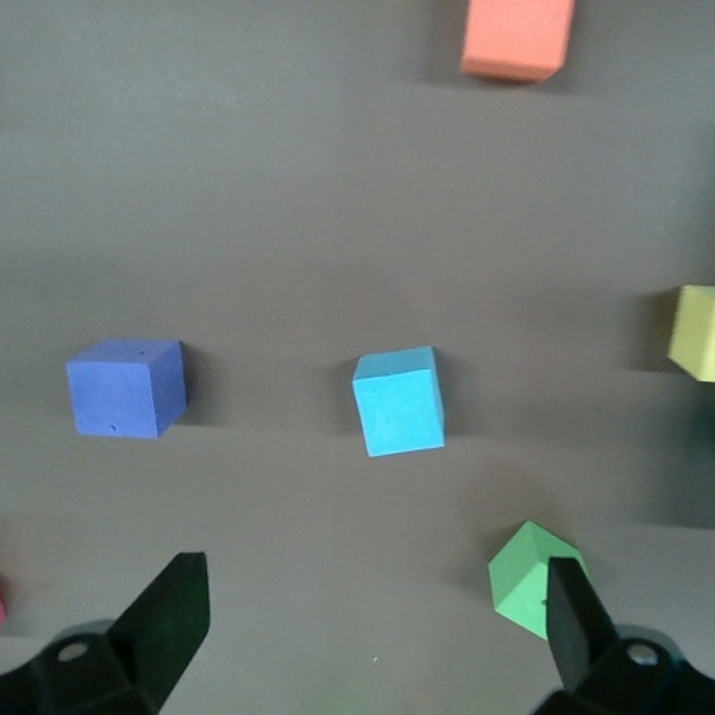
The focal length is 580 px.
Within the frame, could more equal-width items be lined up side by side to the left of the orange block at (x=517, y=37) than to its right?
Options: yes | no
Answer: yes
If you stood behind the camera looking the way it points, which hand would be on the side of the orange block at (x=517, y=37): right or left?
Options: right | left
Answer: right
